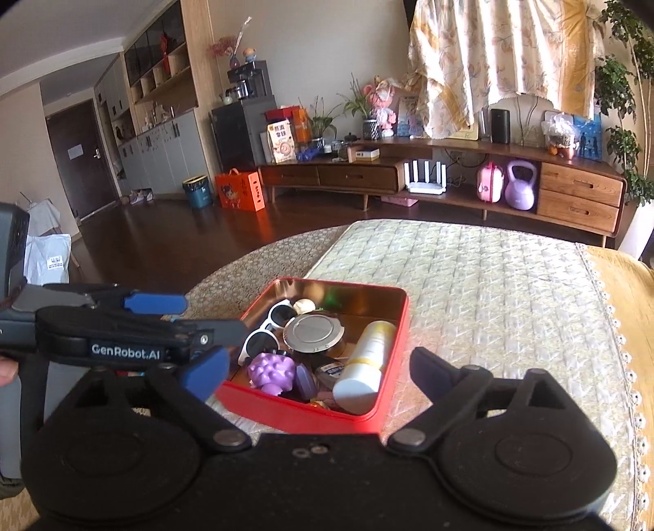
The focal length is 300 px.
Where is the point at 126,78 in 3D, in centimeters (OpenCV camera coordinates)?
(-259.8, -268.3, 277.1)

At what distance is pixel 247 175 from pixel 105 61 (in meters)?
3.566

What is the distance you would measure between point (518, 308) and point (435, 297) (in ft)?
0.423

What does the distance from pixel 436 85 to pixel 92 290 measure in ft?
6.045

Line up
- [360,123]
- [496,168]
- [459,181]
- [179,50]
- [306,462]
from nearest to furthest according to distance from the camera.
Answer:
[306,462], [496,168], [459,181], [360,123], [179,50]

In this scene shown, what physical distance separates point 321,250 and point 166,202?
137.13 inches

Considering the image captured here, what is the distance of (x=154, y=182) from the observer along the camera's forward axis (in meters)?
3.502

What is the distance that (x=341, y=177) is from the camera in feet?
6.303

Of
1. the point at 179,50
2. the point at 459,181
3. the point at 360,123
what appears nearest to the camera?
the point at 459,181

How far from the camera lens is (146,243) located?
92.51 inches

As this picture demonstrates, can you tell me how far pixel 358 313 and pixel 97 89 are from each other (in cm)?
585.7

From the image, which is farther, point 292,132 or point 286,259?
point 292,132

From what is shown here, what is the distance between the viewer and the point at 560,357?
0.280m

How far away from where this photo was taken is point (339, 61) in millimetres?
1748

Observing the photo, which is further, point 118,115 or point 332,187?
point 118,115

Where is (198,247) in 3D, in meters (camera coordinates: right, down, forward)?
(-0.861, -0.225, 2.025)

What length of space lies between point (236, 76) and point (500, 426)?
112.48 inches

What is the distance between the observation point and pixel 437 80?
1.354 meters

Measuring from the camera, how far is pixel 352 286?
1.238ft

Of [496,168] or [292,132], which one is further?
[292,132]

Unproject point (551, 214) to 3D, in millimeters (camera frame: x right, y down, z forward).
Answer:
(1210, -339, 1234)

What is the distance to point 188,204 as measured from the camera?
3.006 meters

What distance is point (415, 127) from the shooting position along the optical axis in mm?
1707
